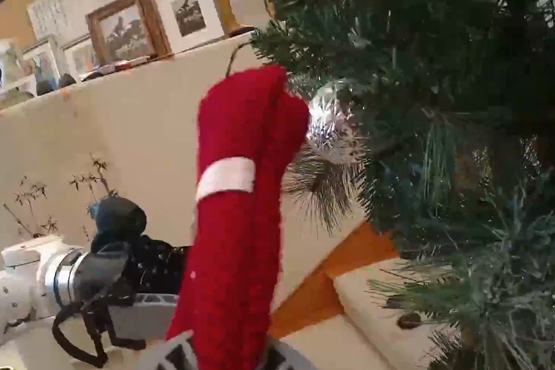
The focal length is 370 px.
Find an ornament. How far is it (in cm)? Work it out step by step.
Location: (334, 138)
Endpoints: (319, 89), (342, 165)
Size in the image = sqrt((342 - 319)**2 + (165 - 89)**2) = 79 px
Physical size ~ 6.9 cm
Distance = focal length * physical size / size in the image = 370 * 6.9 / 79 = 32.3 cm
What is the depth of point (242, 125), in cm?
10.4
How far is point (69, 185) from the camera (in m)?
1.459
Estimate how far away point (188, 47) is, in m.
1.595
